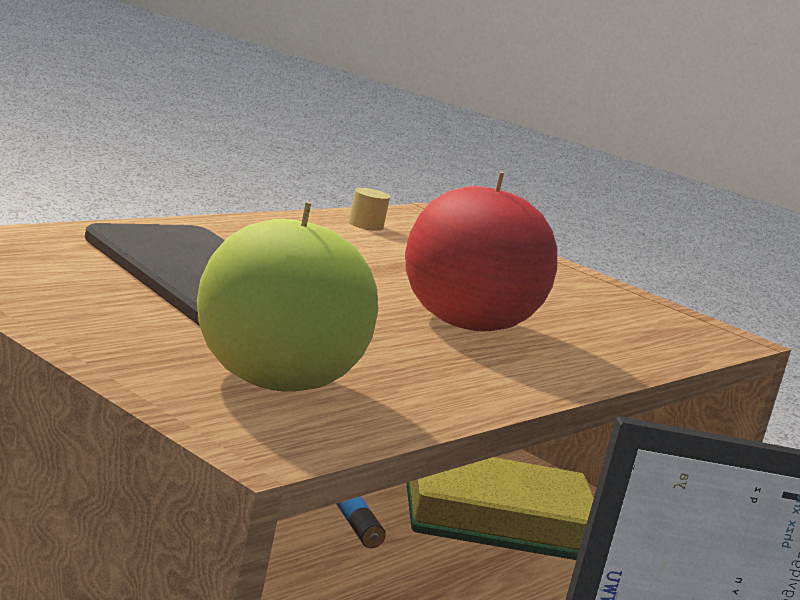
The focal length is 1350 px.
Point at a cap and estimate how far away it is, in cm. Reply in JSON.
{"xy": [369, 209], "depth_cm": 86.8}
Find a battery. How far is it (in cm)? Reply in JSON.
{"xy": [363, 522], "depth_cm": 74.3}
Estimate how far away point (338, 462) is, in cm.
51.6
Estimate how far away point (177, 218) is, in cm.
80.1
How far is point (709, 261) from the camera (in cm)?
297.3
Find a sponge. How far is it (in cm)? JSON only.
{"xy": [504, 506], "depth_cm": 77.1}
